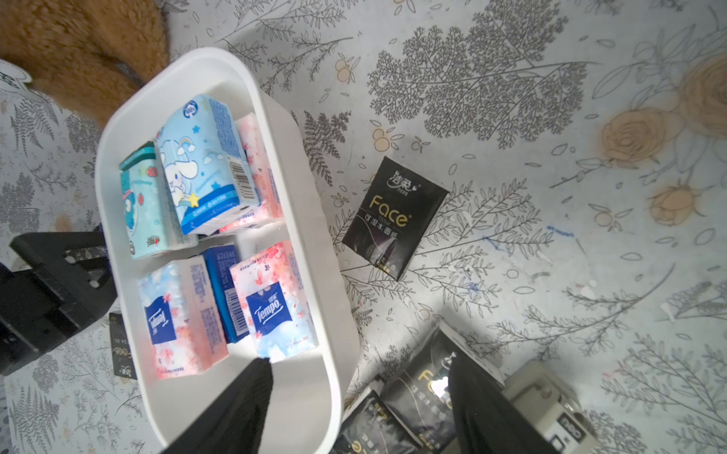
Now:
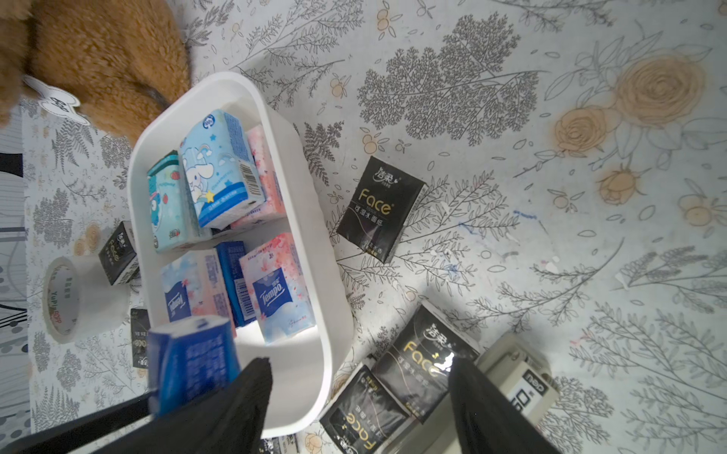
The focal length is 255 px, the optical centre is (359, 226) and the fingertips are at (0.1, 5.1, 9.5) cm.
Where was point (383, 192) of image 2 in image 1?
[399, 200]
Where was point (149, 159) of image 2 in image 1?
[121, 150]
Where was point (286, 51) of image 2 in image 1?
[282, 23]
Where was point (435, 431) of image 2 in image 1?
out of view
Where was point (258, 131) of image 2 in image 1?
[250, 121]
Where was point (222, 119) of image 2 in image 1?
[207, 106]
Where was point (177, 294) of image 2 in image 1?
[158, 311]
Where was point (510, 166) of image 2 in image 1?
[546, 175]
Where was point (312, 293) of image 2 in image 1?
[313, 308]
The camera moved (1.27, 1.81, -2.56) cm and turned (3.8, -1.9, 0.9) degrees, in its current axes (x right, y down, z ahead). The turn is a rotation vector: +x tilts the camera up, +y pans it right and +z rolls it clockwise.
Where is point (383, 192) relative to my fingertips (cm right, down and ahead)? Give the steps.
Match in image 1: (399, 200)
Lens distortion: small
With the camera's turn undone = (399, 200) rotated by (-3.8, 1.9, -0.9) degrees = (407, 216)
Disparity in x = 407 - 383 = 24 px
Pixels from centre = 407 - 359 = 48 px
Depth = (focal length · move right - pixels from centre · move ahead) / disparity = (255 · 1.27 - 48 · (-2.56)) / 24 = (323.85 - (-122.88)) / 24 = 446.73 / 24 = 18.6 cm
Right of the camera = (x - centre x) · depth / focal length = (383 - 359) · 18.6 / 255 = 1.8 cm
Down from the camera = (y - centre y) · depth / focal length = (192 - 226) · 18.6 / 255 = -2.5 cm
From the fingertips = (right, down, depth) - fingertips = (1.8, -2.5, 18.6) - (0.1, 5.1, 9.5) = (1.7, -7.6, 9.1) cm
Between the fingers? no
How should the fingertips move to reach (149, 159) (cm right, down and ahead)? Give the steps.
Match in image 1: (121, 150)
Lens distortion: small
With the camera's turn undone = (121, 150) rotated by (-3.8, 1.9, -0.9) degrees = (139, 173)
Disparity in y = 173 - 159 = 14 px
Pixels from centre = 173 - 226 = -53 px
Depth = (focal length · move down - pixels from centre · move ahead) / disparity = (255 · 1.81 - (-53) · (-2.56)) / 14 = (461.55 - 135.68) / 14 = 325.87 / 14 = 23.3 cm
Right of the camera ≈ -19.2 cm
Down from the camera ≈ -5.8 cm
From the fingertips = (right, down, depth) - fingertips = (-19.2, -5.8, 23.3) - (0.1, 5.1, 9.5) = (-19.3, -10.9, 13.8) cm
Between the fingers? no
